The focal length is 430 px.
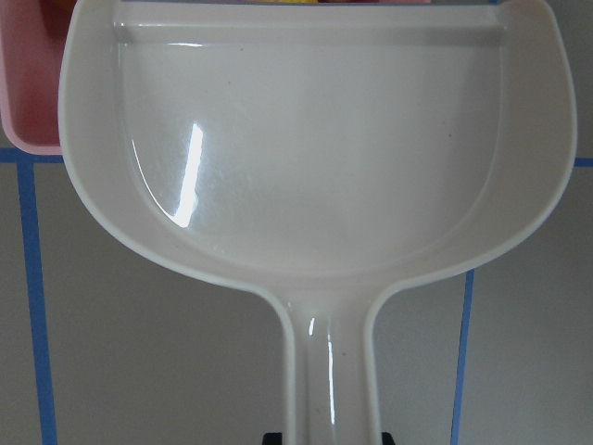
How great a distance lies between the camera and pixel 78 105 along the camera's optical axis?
182 millimetres

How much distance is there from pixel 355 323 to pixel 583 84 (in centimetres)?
46.2

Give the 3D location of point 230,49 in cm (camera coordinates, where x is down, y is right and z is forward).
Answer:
(-8.5, -3.2, 20.8)

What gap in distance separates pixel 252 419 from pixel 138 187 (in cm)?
26.4

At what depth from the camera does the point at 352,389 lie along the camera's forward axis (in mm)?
145

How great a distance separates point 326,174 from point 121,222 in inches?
3.73

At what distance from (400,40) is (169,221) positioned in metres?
0.144

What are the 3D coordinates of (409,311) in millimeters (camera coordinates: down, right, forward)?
(86, 112, 430)

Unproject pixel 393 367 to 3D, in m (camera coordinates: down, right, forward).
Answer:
(0.143, 0.097, 0.434)

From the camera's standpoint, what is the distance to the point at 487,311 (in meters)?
0.468

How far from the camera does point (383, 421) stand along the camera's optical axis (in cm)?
43.9

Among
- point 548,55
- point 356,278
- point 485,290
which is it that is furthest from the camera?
point 485,290

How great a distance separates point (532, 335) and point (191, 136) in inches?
18.32

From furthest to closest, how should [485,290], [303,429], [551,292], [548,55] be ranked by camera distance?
1. [551,292]
2. [485,290]
3. [548,55]
4. [303,429]

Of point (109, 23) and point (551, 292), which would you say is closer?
point (109, 23)

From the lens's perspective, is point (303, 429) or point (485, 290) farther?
point (485, 290)

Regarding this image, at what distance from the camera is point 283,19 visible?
20.8 cm

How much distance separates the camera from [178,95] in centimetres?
20.7

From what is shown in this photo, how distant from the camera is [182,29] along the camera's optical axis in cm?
20.5

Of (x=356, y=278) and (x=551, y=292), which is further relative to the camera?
(x=551, y=292)

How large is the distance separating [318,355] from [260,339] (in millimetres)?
232

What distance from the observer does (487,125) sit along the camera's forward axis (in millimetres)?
217

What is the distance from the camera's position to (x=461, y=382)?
0.469 meters
